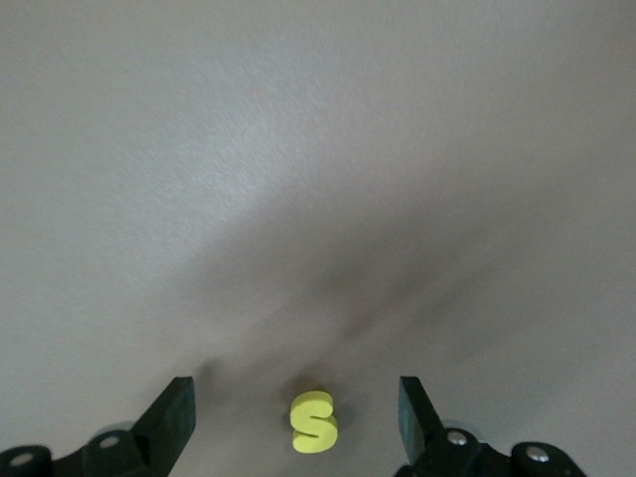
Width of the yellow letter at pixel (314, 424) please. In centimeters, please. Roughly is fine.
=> Approximately 2 centimeters
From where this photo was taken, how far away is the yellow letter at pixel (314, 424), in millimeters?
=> Approximately 163 millimeters
